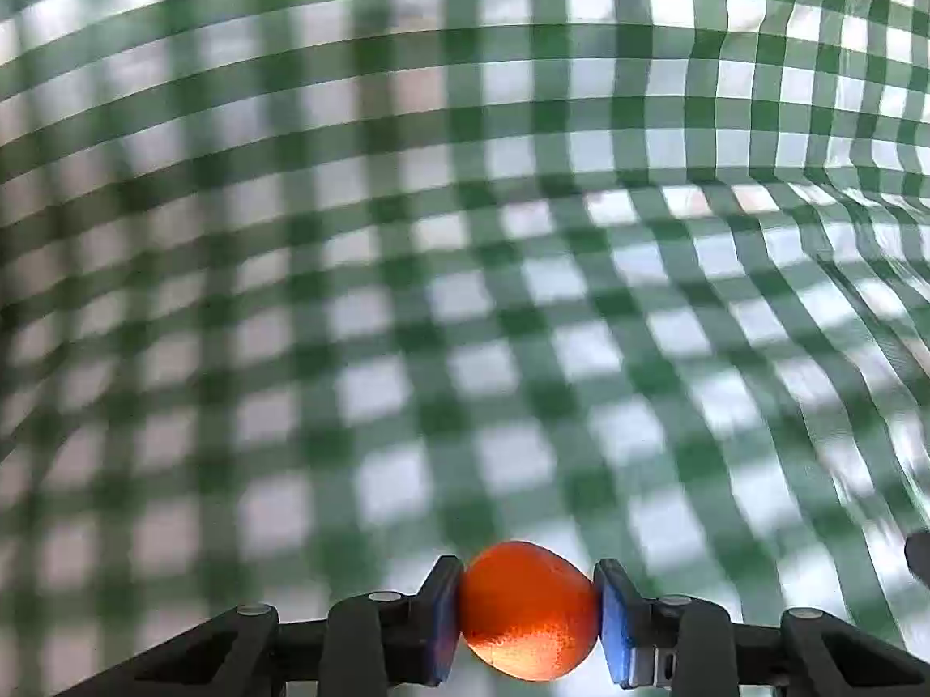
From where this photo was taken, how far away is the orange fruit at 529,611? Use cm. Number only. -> 12.5
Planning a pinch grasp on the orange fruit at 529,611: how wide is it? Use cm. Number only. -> 3.3
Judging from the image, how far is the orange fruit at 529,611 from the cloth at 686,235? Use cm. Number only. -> 33.4
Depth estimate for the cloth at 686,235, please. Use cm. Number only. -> 39.2
